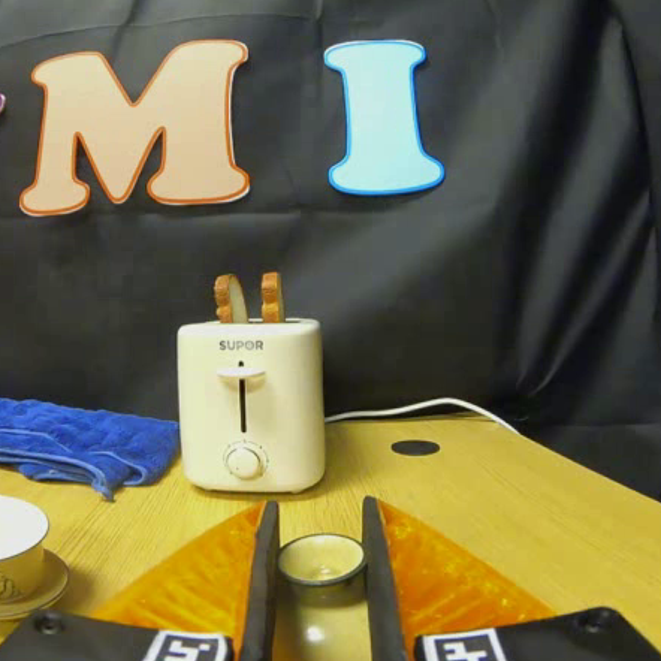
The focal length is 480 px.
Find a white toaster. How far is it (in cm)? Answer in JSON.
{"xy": [251, 406], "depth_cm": 39.2}
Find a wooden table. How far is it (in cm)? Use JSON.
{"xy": [564, 540], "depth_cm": 26.0}
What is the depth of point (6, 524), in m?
0.19
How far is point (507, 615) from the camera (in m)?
0.07
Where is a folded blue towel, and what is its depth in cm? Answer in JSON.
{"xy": [44, 441], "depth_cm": 42.4}
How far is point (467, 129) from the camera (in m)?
0.66
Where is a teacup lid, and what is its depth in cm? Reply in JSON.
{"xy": [322, 563], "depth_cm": 11.7}
